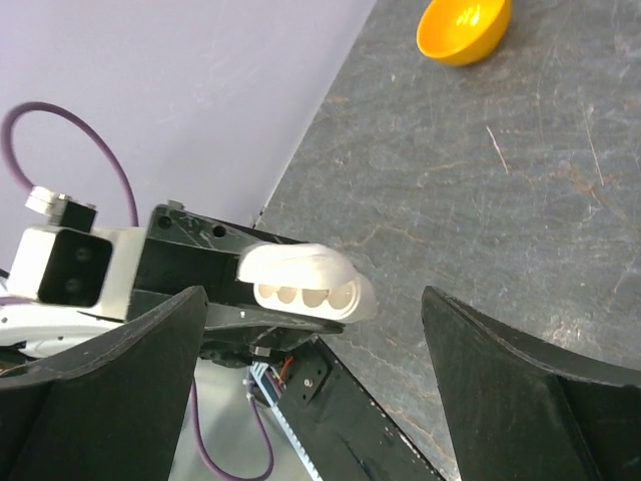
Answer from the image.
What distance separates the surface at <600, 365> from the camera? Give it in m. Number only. 0.078
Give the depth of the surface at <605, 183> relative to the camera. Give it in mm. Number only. 343
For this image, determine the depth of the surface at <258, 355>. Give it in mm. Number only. 512
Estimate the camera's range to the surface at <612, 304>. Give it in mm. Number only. 314
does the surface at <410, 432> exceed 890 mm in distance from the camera No
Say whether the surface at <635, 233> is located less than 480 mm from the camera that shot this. Yes
